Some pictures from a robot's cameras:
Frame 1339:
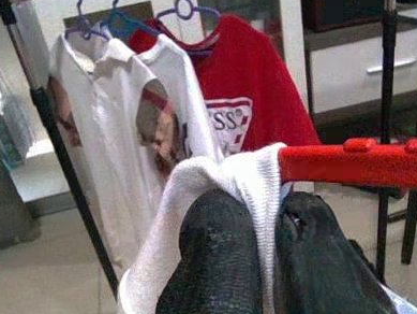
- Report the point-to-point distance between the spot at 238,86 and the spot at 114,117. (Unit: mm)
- about 228 mm
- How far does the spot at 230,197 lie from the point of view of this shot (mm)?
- about 84 mm
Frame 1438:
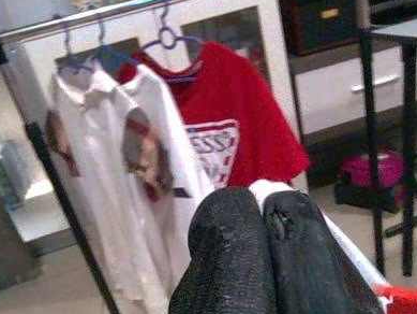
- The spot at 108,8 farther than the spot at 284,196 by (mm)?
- about 704 mm
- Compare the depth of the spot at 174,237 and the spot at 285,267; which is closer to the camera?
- the spot at 285,267
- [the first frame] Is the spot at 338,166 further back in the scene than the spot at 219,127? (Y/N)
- N
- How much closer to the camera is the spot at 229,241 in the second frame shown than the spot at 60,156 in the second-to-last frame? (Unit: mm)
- 758 mm
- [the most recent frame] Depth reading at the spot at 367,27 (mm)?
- about 889 mm
